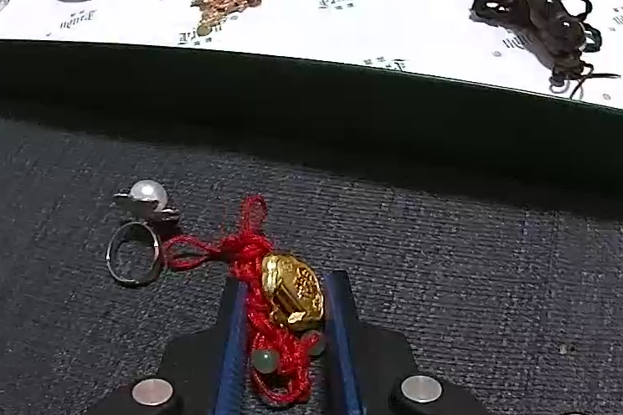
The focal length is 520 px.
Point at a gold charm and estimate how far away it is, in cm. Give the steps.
Position in the image: (291, 286)
Endpoints: (281, 254), (305, 331)
Apparent size = √((305 - 281)² + (331 - 254)²) = 81 px
Physical size ≈ 2.0 cm
Depth = focal length × physical size / apparent size = 520 × 2.0 / 81 = 12.8 cm
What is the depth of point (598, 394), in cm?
10.0
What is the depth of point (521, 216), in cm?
13.5
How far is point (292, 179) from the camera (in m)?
0.15
